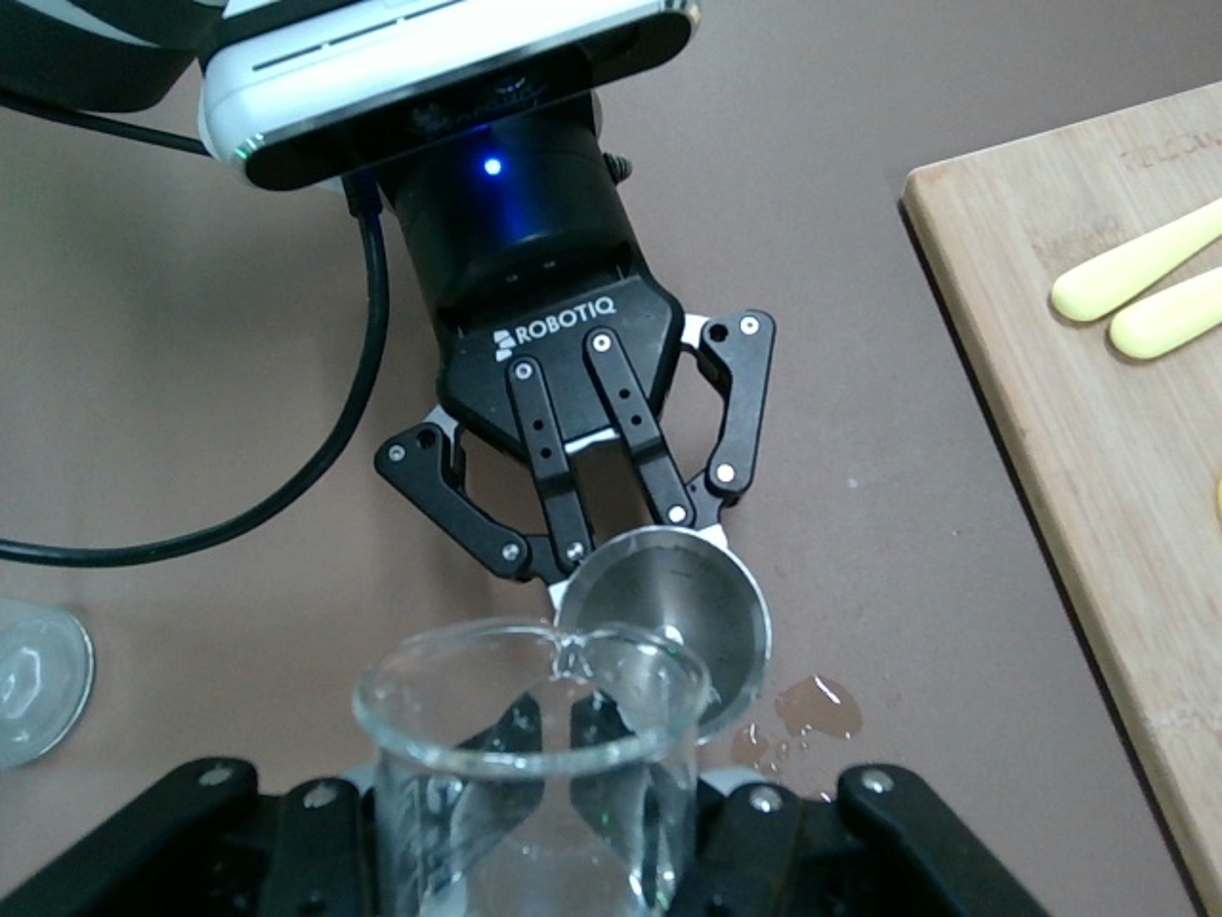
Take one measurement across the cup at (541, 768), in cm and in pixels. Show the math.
Actual span ≈ 4.7 cm
Opposite edges: (375, 768), (695, 768)
Apparent span = 695 − 375 = 320 px
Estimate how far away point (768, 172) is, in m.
0.354
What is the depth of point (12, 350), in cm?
39.0
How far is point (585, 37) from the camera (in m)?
0.162
